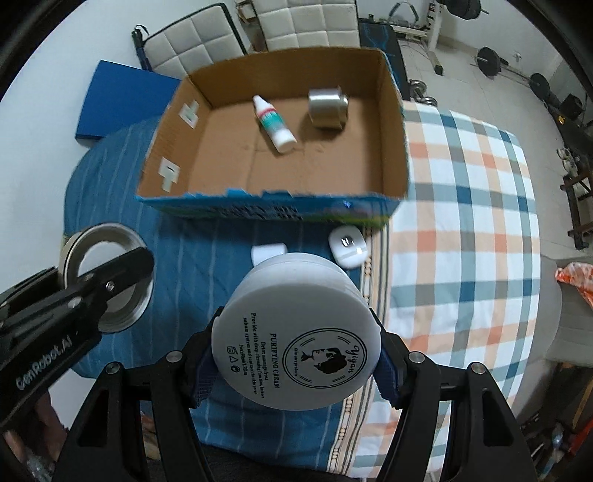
Which one's further back, pixel 119,265 or pixel 461,376?
pixel 119,265
Which one's further back, pixel 305,305 or pixel 152,148?
pixel 152,148
Which one's further back, pixel 329,321 or pixel 384,317?
pixel 384,317
Can you tell how far pixel 217,359 is from the camera? [centimeters] Leave out the unit.
8.3
Measure the straight-line distance from pixel 152,148 to pixel 329,321. [centimeters] Leave out the unit.
33.4
what is distance between pixel 217,359 and pixel 461,376
[centimeters] Leave out the unit.
9.9
